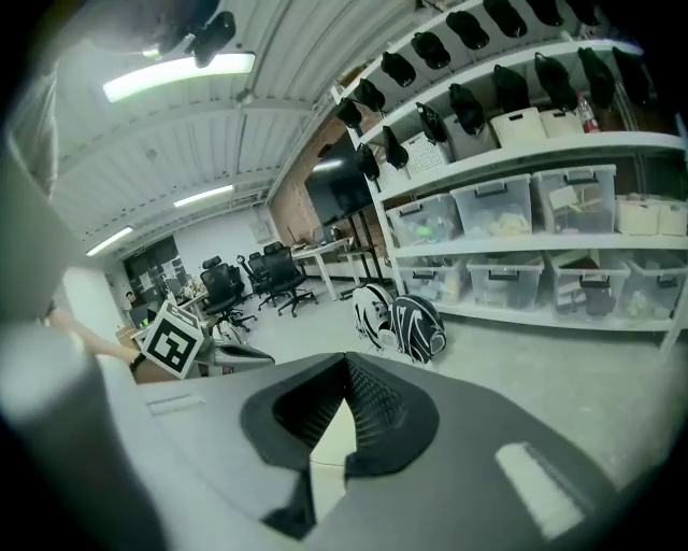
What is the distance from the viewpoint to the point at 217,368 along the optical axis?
17.2 centimetres

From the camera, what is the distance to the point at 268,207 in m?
4.550

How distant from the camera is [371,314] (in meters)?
1.106

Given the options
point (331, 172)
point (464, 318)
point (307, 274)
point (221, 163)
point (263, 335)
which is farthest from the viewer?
point (307, 274)

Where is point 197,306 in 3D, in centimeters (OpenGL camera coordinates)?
(-246.5, -53.6, -209.5)

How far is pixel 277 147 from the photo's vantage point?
2506mm

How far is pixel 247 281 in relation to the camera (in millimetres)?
4353

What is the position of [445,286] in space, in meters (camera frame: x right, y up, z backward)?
(0.650, -0.087, -0.976)

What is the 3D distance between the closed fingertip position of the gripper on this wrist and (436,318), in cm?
93.3

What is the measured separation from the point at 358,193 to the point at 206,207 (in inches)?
162.03

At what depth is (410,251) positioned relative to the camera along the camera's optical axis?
3.534ft

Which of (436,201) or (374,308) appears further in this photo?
(374,308)

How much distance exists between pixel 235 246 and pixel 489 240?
523.1cm

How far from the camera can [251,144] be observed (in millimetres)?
2085

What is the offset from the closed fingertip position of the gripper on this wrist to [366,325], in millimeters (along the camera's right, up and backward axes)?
(147, -329, -1054)

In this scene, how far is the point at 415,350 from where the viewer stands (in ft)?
2.882

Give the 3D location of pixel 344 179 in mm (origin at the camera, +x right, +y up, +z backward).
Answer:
(-23, 915, -1448)

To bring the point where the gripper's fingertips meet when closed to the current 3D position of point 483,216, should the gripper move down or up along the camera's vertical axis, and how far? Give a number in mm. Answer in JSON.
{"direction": "up", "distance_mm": 348}

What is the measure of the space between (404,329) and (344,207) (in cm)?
132.5

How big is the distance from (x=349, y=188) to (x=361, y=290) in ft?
3.203

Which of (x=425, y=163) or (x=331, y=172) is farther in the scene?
(x=331, y=172)

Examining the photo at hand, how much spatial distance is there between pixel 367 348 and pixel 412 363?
377 millimetres

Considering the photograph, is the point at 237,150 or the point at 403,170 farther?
the point at 237,150

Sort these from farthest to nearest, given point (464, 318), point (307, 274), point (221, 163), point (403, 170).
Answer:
point (307, 274) → point (221, 163) → point (464, 318) → point (403, 170)

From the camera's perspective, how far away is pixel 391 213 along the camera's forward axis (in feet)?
3.529

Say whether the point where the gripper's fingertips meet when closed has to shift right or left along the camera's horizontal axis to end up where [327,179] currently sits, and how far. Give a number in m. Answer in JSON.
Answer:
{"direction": "left", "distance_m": 0.207}

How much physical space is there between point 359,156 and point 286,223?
3.556 metres
